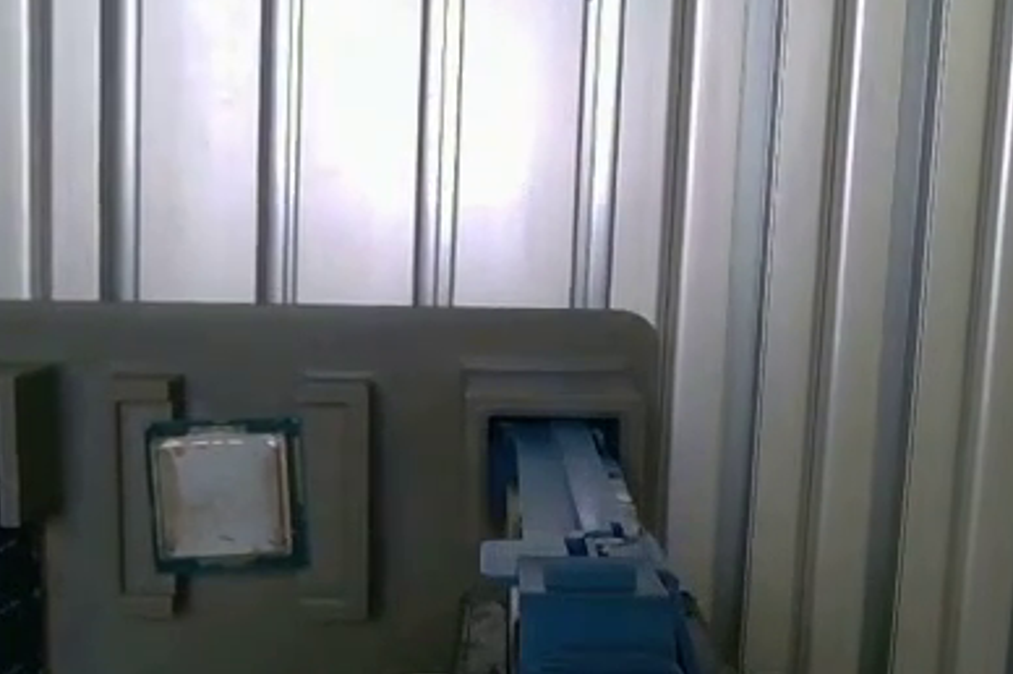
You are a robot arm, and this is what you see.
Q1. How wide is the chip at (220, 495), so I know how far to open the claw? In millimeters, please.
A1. 36

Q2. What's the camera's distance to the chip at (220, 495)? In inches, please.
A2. 9.6

